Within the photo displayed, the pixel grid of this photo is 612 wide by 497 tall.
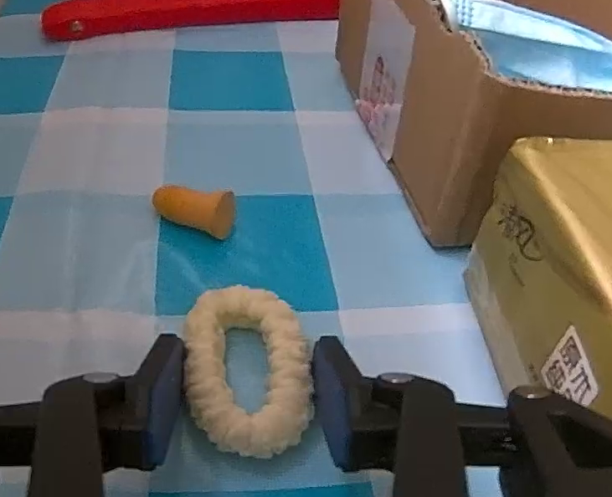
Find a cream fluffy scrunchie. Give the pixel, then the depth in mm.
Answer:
[201,377], 142 mm

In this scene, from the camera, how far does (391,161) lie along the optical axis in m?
0.23

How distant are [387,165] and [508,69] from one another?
0.203ft

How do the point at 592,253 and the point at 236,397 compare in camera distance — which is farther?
the point at 236,397

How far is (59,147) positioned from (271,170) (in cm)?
8.4

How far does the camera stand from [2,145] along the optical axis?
0.744 ft

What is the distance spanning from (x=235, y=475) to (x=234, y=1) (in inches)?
9.98

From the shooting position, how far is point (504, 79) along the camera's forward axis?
0.526 ft

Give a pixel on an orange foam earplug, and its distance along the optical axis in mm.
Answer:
(194, 210), 198 mm

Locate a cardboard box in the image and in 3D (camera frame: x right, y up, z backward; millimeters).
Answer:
(456, 143), at (46, 31, -183)

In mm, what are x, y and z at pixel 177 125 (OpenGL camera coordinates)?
(-52, 50, -246)

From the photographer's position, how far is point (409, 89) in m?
0.21

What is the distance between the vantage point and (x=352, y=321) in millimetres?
183

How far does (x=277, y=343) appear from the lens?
5.87 inches

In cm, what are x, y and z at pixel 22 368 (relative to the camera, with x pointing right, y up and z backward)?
(-7.7, -3.4, -15.8)

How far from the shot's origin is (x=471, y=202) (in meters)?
0.19

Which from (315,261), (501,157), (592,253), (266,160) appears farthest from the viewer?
(266,160)

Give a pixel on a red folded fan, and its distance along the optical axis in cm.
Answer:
[197, 9], 30.9 cm

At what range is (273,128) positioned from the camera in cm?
25.1

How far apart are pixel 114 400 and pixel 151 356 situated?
0.03 m

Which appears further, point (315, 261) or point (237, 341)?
point (315, 261)
